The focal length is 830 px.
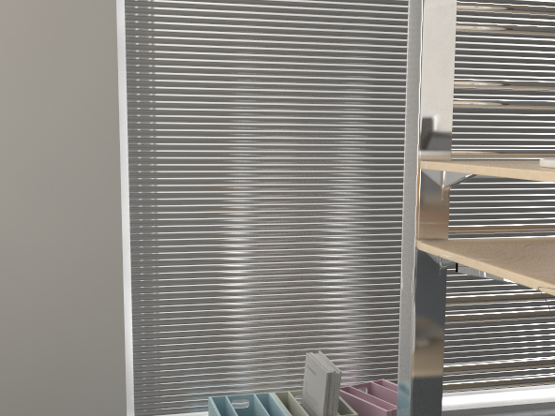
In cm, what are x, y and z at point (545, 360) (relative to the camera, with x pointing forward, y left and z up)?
(178, -58, -33)

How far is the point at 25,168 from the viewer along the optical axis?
2.29 metres

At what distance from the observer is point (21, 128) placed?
228 centimetres

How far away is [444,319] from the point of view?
1682mm

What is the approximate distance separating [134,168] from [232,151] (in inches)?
11.5

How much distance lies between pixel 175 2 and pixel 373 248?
948 millimetres

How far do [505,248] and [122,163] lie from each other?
1.32 metres

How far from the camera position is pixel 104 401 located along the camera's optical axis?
2394 millimetres

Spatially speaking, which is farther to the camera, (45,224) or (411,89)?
(45,224)

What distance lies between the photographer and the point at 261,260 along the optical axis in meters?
2.54

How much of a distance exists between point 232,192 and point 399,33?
713mm

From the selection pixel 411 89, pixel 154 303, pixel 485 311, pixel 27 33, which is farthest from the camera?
pixel 485 311

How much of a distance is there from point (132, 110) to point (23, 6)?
1.28 feet

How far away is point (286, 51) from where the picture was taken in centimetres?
250

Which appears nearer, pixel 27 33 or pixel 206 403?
pixel 27 33

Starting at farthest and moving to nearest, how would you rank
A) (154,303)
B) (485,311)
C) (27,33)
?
(485,311) → (154,303) → (27,33)

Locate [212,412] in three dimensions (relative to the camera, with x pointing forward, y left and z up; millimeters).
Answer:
(2286, 182, -570)

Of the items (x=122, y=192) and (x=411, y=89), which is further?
(x=122, y=192)

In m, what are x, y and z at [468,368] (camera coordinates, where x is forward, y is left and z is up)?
(1.74, -0.41, -0.34)

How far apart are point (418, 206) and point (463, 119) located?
1.09 m

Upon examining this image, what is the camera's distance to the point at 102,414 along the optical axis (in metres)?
2.40

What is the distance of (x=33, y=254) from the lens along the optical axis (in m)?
2.31

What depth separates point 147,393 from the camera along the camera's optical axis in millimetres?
2491
